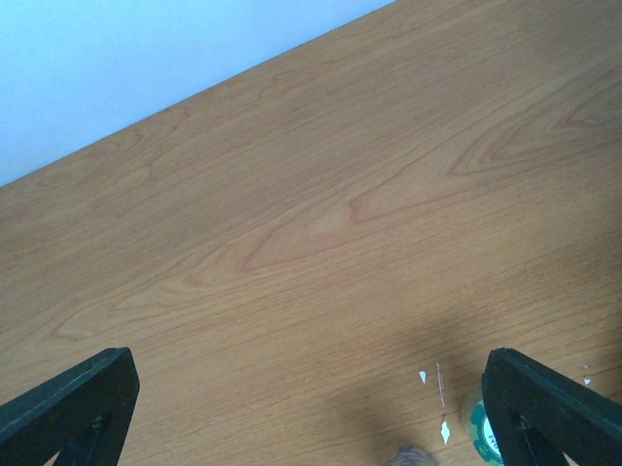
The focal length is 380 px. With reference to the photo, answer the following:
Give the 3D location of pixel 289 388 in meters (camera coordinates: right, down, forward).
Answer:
(-0.014, 0.121, 0.298)

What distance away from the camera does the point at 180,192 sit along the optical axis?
37.9 centimetres

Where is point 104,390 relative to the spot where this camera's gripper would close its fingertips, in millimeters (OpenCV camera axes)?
(-45, -1, -14)

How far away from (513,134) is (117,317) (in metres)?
0.388

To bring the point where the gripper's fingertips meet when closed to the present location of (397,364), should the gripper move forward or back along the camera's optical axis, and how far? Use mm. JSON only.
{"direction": "forward", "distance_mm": 190}

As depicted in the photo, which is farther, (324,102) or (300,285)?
(324,102)

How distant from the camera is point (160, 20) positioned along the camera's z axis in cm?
33.0

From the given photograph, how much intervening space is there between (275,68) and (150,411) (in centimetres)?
34.8

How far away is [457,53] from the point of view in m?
0.351

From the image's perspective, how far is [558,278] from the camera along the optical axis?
0.276 m

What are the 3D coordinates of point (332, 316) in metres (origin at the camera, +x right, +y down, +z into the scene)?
(0.021, 0.065, 0.307)

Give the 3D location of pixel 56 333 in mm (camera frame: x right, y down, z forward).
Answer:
(-243, 95, 365)

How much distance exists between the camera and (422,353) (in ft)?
0.928

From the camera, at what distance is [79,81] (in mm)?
357

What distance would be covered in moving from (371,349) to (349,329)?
0.023 metres

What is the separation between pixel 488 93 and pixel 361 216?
0.157 metres

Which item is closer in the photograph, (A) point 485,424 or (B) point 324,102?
(A) point 485,424

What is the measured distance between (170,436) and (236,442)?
0.192ft

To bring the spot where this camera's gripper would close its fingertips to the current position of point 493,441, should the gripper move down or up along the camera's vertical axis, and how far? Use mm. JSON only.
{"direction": "down", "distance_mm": 75}

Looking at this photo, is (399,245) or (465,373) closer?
(465,373)

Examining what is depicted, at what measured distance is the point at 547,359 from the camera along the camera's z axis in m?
0.263

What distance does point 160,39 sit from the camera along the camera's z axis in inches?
13.58

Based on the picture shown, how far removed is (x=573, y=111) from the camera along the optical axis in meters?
0.309

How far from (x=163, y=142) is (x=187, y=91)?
0.061 meters

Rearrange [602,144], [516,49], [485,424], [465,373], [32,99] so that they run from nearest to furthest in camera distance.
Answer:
1. [485,424]
2. [465,373]
3. [602,144]
4. [516,49]
5. [32,99]

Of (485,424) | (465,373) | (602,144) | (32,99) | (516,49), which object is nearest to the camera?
(485,424)

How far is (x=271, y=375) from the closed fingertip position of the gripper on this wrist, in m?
0.225
